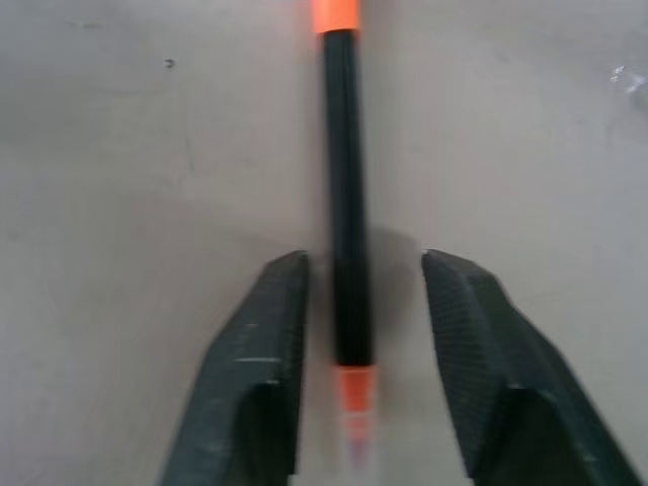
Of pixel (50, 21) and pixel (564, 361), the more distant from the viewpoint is pixel (50, 21).
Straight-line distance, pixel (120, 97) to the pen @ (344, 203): 2 inches.
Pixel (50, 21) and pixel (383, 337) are 4 inches apart.
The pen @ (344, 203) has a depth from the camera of 4 inches.
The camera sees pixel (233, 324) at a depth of 3 inches.
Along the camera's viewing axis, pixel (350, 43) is 4 inches out.
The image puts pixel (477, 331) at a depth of 3 inches.
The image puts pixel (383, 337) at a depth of 4 inches.
